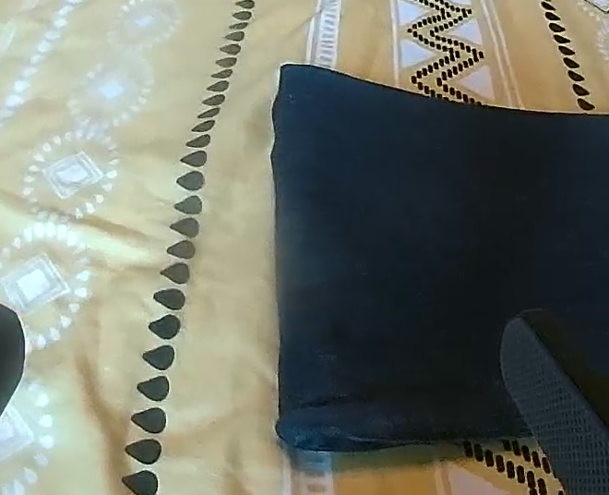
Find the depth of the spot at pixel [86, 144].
About 16.7 inches
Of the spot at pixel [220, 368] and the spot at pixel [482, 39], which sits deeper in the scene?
The spot at pixel [482, 39]
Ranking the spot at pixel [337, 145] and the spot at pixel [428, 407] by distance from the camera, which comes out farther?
The spot at pixel [337, 145]
